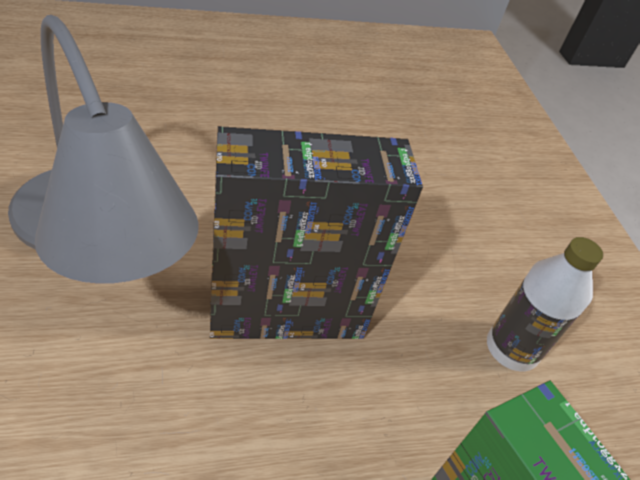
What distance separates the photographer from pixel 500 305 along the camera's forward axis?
0.677 m

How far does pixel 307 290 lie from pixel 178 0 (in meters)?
0.679

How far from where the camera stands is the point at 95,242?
373 mm

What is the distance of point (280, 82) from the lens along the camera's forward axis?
90.7cm

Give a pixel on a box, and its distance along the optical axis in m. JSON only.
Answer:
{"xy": [306, 231], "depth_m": 0.481}

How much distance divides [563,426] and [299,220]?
0.238 meters

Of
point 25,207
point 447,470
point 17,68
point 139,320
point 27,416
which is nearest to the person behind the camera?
point 447,470

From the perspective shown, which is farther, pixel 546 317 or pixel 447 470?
pixel 546 317

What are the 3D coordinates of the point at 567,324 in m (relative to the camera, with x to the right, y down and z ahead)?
(0.235, 0.080, 0.559)

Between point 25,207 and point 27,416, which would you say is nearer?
point 27,416

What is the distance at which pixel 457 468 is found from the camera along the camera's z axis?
0.428 metres

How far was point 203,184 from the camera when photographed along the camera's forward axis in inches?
28.80

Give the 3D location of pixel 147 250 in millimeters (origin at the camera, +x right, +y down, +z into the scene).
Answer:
(-113, 7, 386)

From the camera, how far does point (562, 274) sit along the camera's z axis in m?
0.532

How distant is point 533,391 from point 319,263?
204mm

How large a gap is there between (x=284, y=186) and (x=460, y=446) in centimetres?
22.6

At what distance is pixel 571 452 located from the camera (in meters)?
0.368

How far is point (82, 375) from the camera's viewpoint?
0.540 meters
